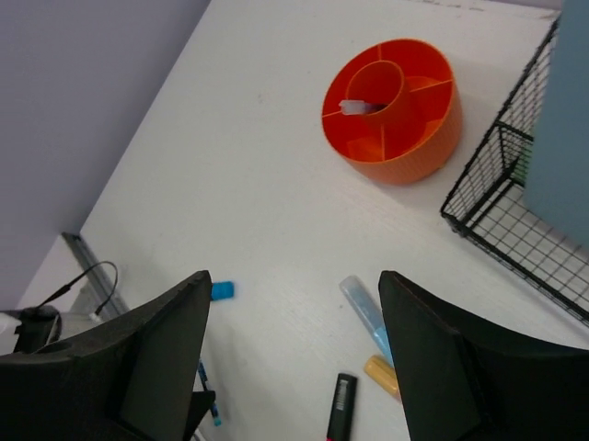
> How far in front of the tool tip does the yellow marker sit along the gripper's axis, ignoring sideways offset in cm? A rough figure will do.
about 7 cm
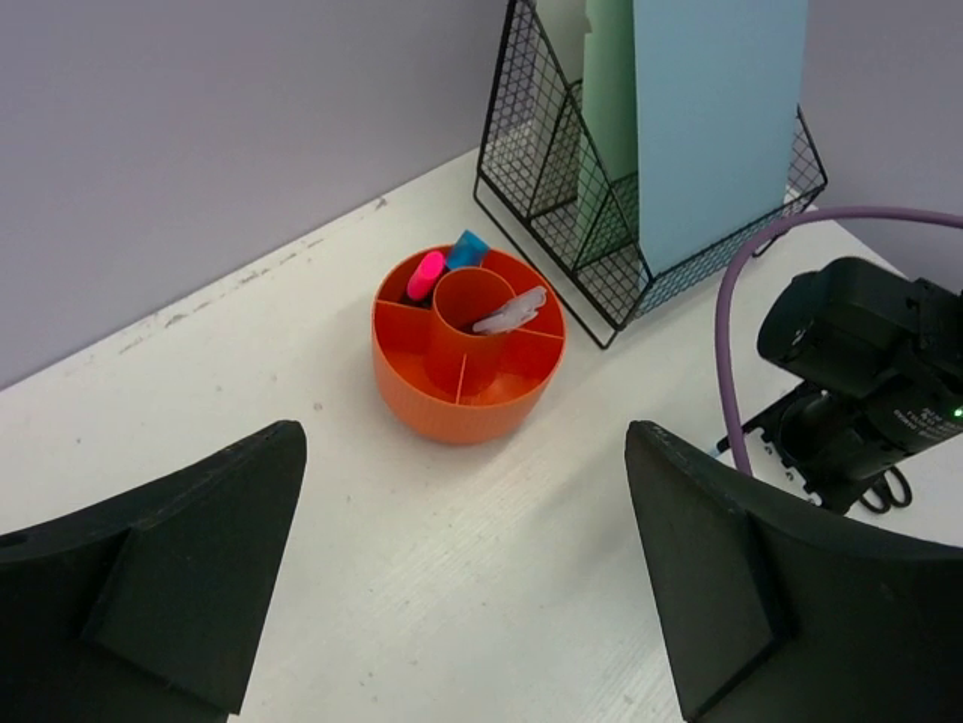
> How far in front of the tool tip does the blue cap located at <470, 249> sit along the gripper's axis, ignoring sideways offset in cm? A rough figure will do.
about 28 cm
